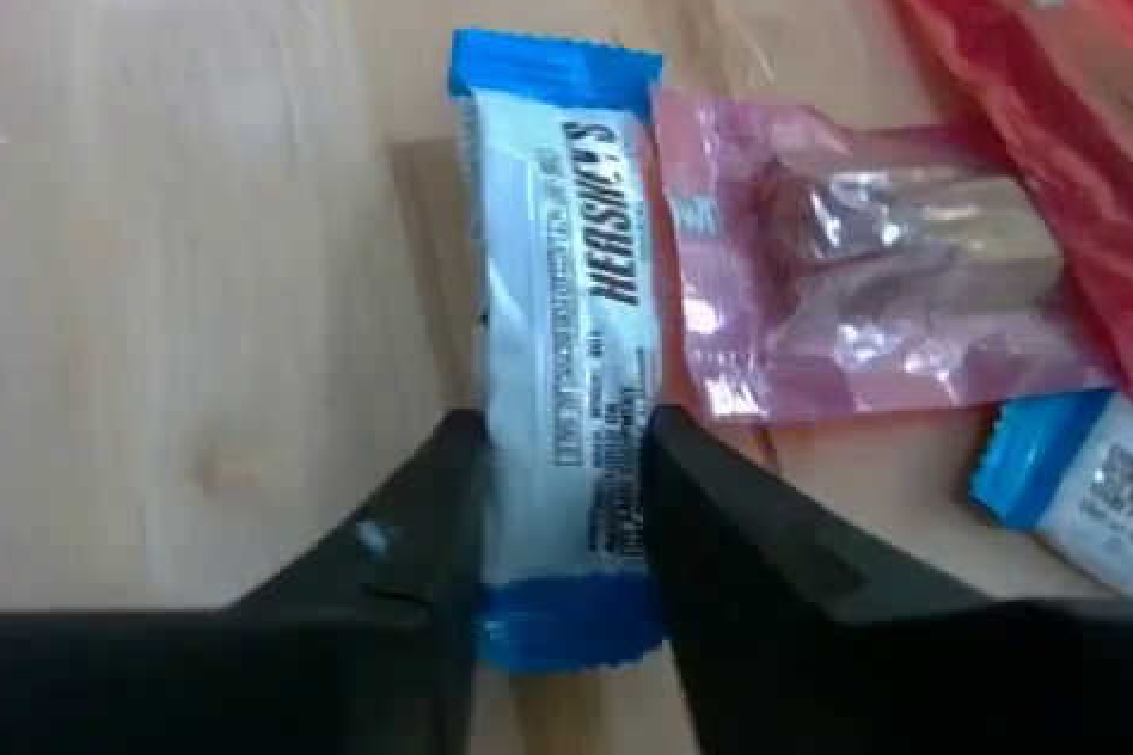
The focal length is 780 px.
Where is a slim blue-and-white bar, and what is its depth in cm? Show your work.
Pixel: (558, 304)
Opposite edges: (555, 38), (560, 669)
Size in pixels = √((560 - 555)² + (669 - 38)²) = 631 px
Actual size ≈ 8.4 cm
Depth = focal length · actual size / size in pixels = 780 · 8.4 / 631 = 10.4 cm
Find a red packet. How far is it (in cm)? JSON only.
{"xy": [1083, 111], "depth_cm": 11.2}
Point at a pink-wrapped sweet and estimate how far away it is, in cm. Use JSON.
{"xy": [868, 287], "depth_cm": 10.6}
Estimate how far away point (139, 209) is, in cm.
11.1
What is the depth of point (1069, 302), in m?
0.11
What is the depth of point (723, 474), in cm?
8.6
